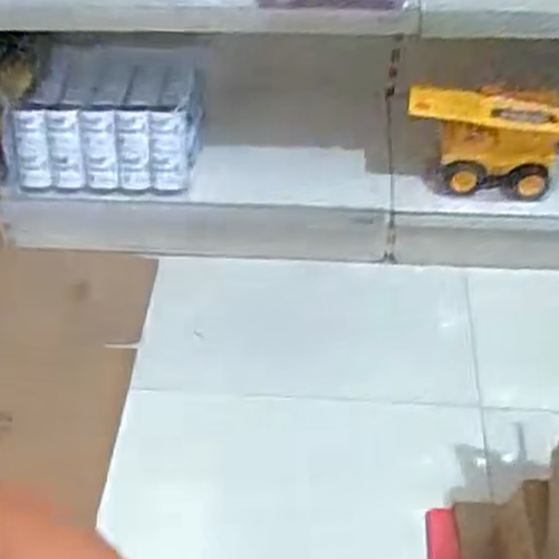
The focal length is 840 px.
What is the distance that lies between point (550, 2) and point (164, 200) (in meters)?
0.85

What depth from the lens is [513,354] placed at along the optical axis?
6.412 feet

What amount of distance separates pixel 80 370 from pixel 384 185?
0.81 meters

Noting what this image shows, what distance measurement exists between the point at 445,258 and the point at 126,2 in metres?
0.86

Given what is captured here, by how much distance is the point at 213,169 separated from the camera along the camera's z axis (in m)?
1.87

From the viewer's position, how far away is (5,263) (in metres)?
1.91

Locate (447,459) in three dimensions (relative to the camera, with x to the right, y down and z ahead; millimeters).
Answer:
(351, 377, 1741)

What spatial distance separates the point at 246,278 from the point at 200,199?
206 mm

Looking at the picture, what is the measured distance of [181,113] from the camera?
70.13 inches

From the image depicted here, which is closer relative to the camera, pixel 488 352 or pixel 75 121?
pixel 75 121

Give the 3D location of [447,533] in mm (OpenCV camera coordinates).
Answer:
(303, 459, 1487)

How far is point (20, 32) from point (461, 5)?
0.84 m

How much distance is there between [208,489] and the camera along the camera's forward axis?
1.95 meters

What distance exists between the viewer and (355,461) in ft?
6.01

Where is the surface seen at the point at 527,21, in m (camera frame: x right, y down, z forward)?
(0.456, -0.472, 1.646)

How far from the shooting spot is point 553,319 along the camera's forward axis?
1927 millimetres

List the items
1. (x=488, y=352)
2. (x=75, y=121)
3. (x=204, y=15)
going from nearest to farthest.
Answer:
1. (x=204, y=15)
2. (x=75, y=121)
3. (x=488, y=352)

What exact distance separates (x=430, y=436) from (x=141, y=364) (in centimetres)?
66.2

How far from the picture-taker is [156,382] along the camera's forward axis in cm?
186.2

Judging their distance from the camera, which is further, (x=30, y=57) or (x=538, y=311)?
(x=538, y=311)

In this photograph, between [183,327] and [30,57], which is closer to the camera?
[30,57]

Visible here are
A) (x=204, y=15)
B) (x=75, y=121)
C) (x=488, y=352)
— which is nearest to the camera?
(x=204, y=15)

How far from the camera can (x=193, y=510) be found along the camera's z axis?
1.96 metres
